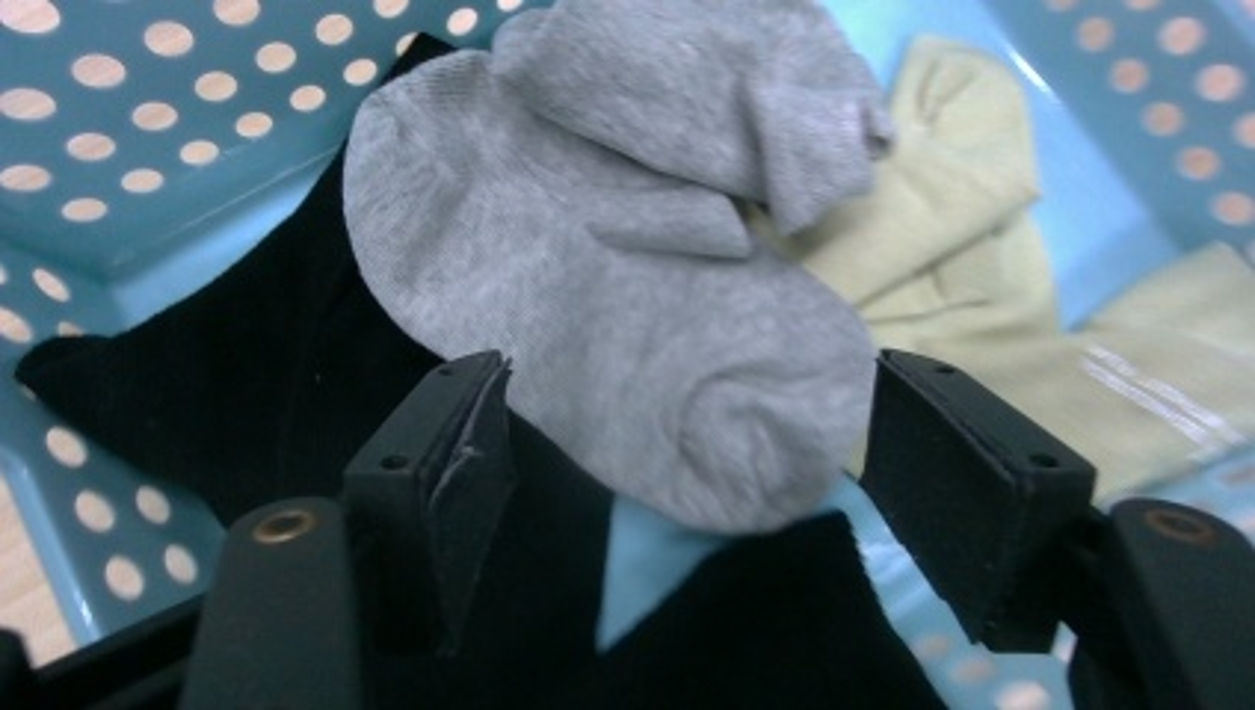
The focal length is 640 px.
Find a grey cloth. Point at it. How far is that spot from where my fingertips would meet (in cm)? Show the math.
Where the fingertips would meet: at (682, 397), depth ~ 11.4 cm
Grey cloth: at (552, 255), depth ~ 15.6 cm
Ahead = object depth - fingertip depth = 15.6 - 11.4 = 4.2 cm
Right of the fingertips ~ -2.8 cm
Down from the fingertips ~ -3.2 cm
Distance = sqrt(ahead**2 + right**2 + down**2) = sqrt(4.2**2 + (-2.8)**2 + (-3.2)**2) = 6.0 cm
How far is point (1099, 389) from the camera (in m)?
0.156
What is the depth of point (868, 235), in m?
0.167
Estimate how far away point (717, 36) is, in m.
0.159
